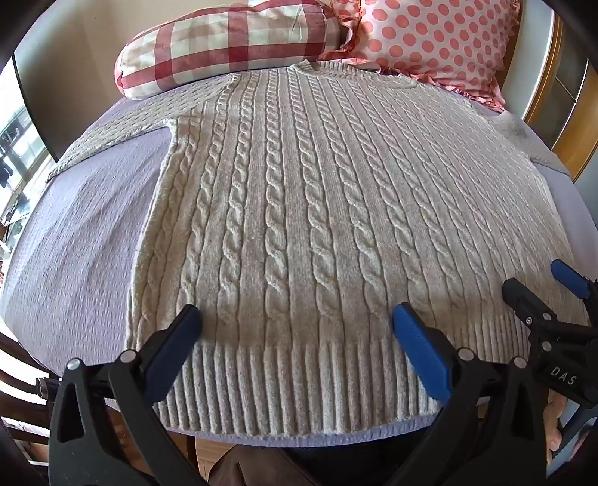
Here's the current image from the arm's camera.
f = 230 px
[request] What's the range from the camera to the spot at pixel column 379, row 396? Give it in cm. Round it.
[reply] 9 cm.
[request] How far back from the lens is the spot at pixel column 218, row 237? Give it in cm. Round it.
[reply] Depth: 13 cm.
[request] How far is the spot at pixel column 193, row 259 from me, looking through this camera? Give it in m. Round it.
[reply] Around 0.13 m.
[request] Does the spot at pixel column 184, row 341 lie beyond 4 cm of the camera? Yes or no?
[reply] yes
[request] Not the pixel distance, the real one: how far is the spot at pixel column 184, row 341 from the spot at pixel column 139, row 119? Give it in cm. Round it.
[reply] Close to 33 cm.
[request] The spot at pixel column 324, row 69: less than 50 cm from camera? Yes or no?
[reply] yes
